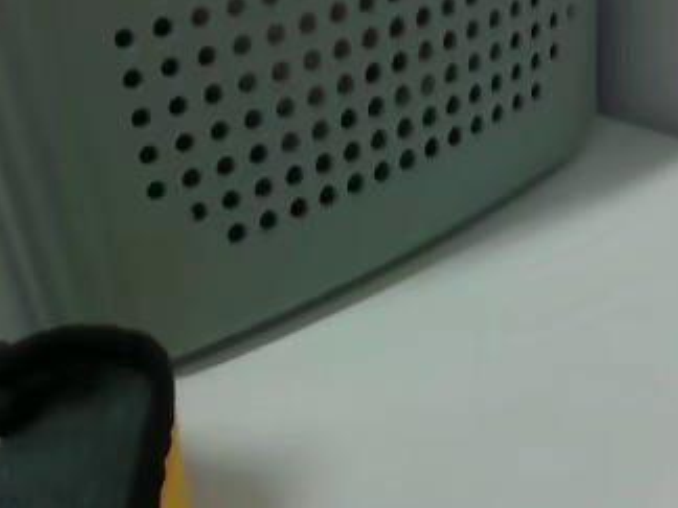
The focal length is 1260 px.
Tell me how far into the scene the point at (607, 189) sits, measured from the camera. roughly 431 millimetres
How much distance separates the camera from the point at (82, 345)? roughly 284 millimetres
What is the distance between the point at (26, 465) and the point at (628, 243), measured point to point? roughly 208 millimetres
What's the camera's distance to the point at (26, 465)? roughly 267 millimetres
